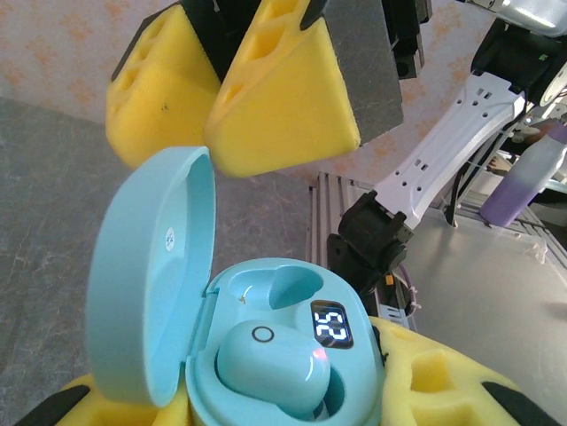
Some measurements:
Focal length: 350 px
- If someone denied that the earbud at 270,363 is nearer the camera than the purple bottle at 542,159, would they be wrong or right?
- Wrong.
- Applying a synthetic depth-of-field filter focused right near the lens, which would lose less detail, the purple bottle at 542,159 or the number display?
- The number display.
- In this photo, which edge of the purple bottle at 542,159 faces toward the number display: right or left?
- Left.
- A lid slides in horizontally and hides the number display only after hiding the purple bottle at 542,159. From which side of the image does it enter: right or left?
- Right.
